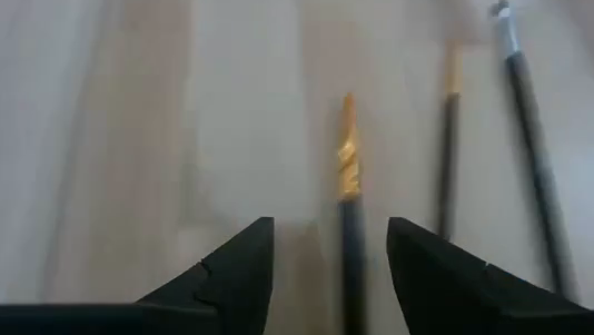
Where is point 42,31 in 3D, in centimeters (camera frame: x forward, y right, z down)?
(13.4, -9.4, -5.0)

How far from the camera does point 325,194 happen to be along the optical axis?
0.120m

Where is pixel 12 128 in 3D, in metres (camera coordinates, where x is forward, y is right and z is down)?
(0.116, -0.091, -0.012)

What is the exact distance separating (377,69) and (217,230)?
9.0cm

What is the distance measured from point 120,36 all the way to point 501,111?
153mm

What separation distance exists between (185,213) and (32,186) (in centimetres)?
4.6

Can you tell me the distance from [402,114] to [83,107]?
11.4 cm

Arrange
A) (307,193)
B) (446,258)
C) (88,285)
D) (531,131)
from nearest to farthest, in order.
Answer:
(446,258), (88,285), (307,193), (531,131)

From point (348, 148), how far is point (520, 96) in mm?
82

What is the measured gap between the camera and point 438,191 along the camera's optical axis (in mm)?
125

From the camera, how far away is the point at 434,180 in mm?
127

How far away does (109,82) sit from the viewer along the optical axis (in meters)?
0.128

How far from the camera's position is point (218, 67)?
0.137 m

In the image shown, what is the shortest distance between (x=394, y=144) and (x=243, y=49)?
0.227ft

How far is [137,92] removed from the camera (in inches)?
5.03

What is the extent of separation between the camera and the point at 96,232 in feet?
0.346

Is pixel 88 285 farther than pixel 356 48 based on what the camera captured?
No

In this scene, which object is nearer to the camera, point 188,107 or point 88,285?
point 88,285

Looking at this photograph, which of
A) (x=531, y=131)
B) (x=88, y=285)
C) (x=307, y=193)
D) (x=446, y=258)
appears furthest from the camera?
(x=531, y=131)

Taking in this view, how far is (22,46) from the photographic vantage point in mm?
130

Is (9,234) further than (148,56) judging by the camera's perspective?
No

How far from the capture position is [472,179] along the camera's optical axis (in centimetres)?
12.9

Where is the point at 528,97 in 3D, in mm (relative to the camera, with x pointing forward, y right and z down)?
(149, 98, -30)
